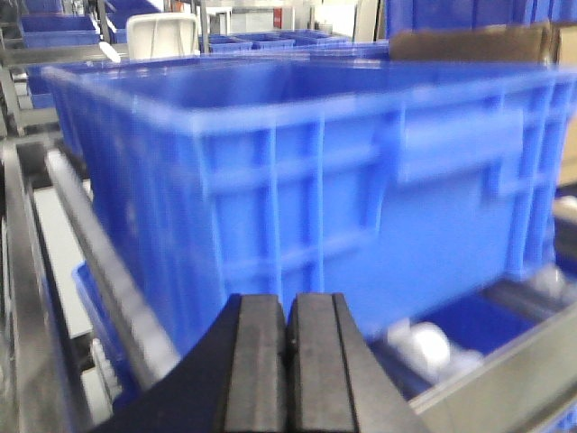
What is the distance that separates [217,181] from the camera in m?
0.204

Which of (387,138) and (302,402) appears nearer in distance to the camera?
(302,402)

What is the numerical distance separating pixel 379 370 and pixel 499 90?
0.243 m

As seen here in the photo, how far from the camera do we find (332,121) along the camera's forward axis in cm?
22.0

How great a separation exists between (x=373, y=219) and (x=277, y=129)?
0.085 metres

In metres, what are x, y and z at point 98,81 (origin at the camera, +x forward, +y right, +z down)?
(0.550, -0.217, -0.141)

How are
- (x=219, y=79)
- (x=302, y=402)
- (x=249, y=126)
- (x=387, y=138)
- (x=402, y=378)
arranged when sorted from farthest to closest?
1. (x=219, y=79)
2. (x=402, y=378)
3. (x=387, y=138)
4. (x=249, y=126)
5. (x=302, y=402)

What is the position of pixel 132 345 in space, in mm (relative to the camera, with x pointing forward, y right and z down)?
(316, -101, 105)

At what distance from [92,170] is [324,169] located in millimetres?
358

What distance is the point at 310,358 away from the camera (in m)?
0.085

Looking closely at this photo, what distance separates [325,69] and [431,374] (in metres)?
0.436

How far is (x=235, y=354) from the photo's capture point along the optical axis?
8.7cm

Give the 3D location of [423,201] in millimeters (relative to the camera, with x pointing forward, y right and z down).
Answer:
(277, 91, 3)

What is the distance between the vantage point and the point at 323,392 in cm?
7.6

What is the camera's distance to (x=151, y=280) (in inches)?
12.48

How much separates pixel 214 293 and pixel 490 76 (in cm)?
33.1

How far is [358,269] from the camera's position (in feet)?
0.871

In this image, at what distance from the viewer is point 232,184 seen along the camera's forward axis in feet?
0.679

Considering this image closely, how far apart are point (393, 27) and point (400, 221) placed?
3.614ft

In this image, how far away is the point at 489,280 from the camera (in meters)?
0.344

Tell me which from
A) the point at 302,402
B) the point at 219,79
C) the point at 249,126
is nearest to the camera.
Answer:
the point at 302,402

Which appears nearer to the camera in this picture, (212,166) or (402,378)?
(212,166)

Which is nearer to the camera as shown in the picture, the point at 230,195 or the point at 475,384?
the point at 230,195
